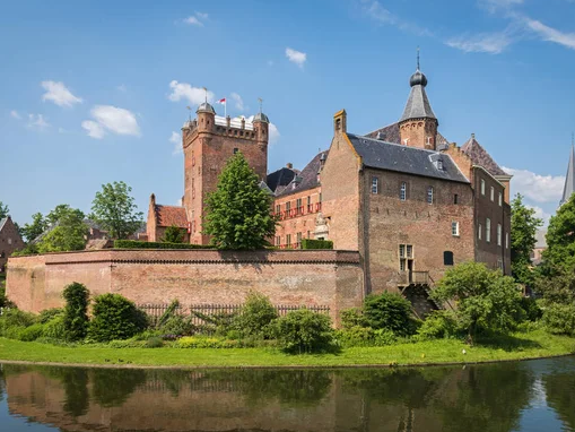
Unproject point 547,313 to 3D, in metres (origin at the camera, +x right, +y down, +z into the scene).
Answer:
(17.37, 6.53, 35.49)

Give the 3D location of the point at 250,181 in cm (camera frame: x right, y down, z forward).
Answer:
(-226, -209, 3215)

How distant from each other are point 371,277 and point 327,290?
3362 millimetres

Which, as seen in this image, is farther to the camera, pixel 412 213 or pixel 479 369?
pixel 412 213

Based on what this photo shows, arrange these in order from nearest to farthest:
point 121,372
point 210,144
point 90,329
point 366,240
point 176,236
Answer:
point 121,372 < point 90,329 < point 366,240 < point 176,236 < point 210,144

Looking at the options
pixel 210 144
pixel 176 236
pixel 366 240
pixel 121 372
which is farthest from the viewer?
pixel 210 144

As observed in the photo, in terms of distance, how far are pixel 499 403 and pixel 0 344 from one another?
2502 centimetres

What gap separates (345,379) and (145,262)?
14.4 m

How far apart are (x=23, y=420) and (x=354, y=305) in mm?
19966

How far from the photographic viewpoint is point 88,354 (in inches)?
1008

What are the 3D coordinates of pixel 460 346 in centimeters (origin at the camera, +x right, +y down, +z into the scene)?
(951, 718, 2918)

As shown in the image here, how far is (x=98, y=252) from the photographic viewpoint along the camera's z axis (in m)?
32.0

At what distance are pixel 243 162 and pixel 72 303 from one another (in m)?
12.8

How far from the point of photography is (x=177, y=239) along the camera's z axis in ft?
134

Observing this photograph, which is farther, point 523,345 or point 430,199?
point 430,199

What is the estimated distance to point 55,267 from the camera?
3529 centimetres

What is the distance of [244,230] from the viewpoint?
31.1 metres

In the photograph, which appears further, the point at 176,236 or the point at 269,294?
the point at 176,236

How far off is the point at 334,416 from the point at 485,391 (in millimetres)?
7439

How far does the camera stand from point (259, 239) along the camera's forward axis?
31707 millimetres

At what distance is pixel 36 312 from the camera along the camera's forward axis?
36.5 m

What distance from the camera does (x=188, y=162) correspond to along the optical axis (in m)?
52.4

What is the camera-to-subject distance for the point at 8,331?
3099 centimetres
